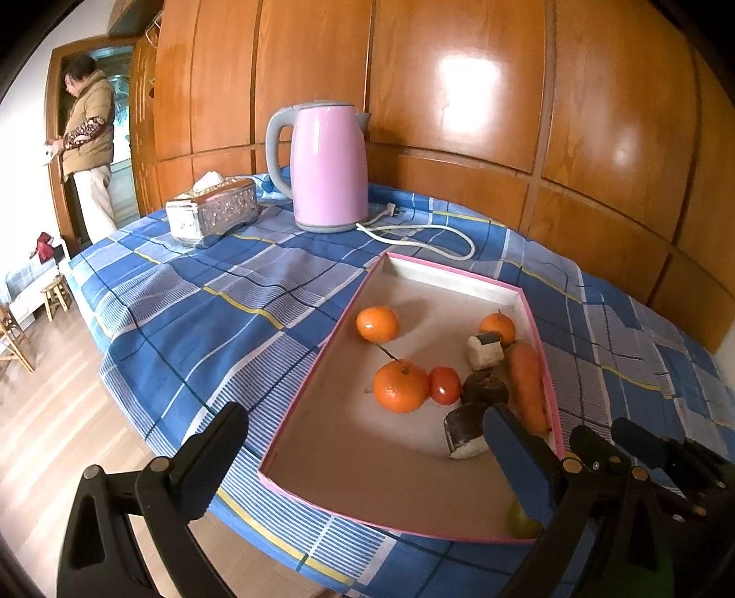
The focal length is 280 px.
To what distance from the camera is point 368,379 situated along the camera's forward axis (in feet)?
0.732

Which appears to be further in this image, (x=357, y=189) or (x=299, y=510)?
(x=357, y=189)

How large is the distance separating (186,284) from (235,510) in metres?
0.309

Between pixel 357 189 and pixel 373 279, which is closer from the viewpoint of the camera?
pixel 373 279

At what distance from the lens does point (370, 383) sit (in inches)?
8.64

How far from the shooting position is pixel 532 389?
197 millimetres

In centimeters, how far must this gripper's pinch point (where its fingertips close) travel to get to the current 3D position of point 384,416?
7.6

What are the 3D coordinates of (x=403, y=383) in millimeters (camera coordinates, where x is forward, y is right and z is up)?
(185, 26, -42)

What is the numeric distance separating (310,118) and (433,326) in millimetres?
386

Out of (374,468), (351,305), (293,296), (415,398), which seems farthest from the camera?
(293,296)

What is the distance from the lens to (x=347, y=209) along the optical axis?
0.473m

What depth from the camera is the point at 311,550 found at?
0.134 metres

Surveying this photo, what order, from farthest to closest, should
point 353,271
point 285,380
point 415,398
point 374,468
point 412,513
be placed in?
point 353,271 > point 285,380 > point 415,398 > point 374,468 > point 412,513

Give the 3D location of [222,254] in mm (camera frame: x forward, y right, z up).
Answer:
(417, -235, 109)

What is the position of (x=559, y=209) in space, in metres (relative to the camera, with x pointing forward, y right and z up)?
(0.442, 0.399, 0.228)

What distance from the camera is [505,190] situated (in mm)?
482

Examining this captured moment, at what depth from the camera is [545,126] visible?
0.365 m

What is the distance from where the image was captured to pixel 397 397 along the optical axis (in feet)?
0.602

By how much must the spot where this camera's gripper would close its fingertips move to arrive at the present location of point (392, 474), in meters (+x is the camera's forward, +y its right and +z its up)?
(0.030, 0.018, -0.063)

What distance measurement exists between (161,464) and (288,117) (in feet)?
1.729

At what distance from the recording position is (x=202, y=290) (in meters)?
0.328

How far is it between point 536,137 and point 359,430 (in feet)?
1.927

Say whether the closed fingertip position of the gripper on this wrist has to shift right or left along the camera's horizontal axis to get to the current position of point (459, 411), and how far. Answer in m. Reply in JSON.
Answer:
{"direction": "right", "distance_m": 0.062}

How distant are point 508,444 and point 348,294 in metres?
0.265

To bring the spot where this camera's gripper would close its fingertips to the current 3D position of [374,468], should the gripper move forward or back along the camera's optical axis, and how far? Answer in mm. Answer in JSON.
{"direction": "forward", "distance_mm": 33}

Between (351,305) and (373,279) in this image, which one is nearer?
(351,305)

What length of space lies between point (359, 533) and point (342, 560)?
0.022 metres
